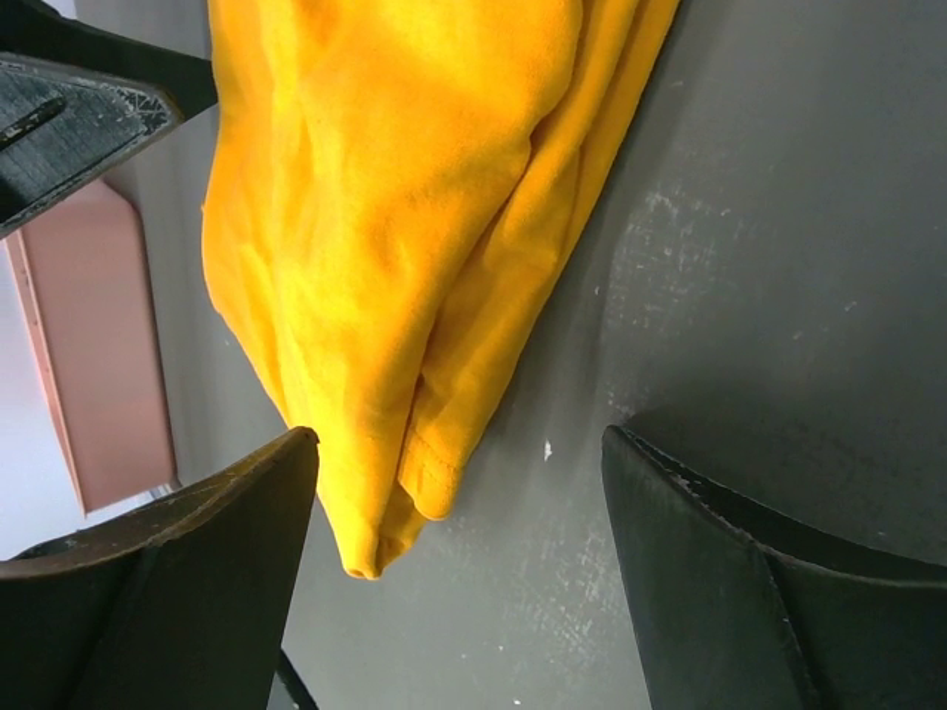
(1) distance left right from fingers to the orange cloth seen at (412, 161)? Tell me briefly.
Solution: Approximately 1.0 cm left.
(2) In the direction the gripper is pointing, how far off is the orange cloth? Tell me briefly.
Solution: 4.0 cm ahead.
